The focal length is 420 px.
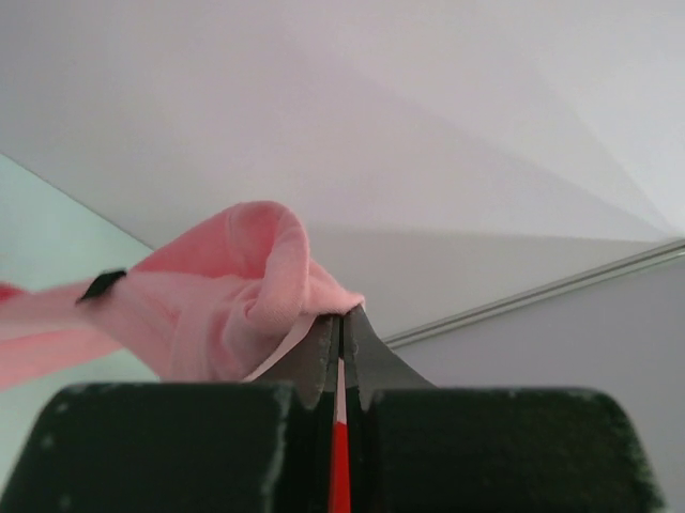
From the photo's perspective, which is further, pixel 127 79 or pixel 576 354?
pixel 576 354

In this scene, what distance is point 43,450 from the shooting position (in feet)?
0.101

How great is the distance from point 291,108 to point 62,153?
0.317 m

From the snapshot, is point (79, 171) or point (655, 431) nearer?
point (79, 171)

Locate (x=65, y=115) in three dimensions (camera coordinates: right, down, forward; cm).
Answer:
(-34.1, -17.0, 50.8)

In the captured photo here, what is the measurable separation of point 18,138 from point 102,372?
1.066 ft

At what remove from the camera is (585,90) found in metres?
0.550

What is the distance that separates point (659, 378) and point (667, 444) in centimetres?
12.5

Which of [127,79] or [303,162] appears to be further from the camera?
[303,162]

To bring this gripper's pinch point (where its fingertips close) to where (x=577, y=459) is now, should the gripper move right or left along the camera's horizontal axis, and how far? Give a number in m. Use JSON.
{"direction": "right", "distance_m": 0.019}

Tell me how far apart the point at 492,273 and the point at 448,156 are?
15.45 inches

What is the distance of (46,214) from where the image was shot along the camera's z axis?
58.4 cm

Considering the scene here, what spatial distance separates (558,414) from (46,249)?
0.680m

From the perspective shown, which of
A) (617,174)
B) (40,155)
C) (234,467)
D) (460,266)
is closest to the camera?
(234,467)

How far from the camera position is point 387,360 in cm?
8.9

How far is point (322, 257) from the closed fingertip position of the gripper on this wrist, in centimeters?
65.1

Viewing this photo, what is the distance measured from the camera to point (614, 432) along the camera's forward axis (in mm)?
31

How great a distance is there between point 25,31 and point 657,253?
1164 mm

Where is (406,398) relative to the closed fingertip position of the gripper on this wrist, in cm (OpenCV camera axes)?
(0.7, -0.6, -11.7)

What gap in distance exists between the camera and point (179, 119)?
20.63 inches

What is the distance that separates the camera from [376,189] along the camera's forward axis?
0.662 m

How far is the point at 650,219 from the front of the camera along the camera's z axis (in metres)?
0.823

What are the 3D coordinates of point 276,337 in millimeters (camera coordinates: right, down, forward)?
(-22, 27, 134)

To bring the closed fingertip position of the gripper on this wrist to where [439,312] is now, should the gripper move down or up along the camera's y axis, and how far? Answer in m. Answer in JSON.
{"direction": "down", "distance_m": 0.129}

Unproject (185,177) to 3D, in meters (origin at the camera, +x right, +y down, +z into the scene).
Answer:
(-0.231, -0.112, 0.609)

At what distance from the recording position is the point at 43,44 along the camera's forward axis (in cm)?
43.7

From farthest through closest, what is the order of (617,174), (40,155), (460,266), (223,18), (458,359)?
(458,359) → (460,266) → (617,174) → (40,155) → (223,18)
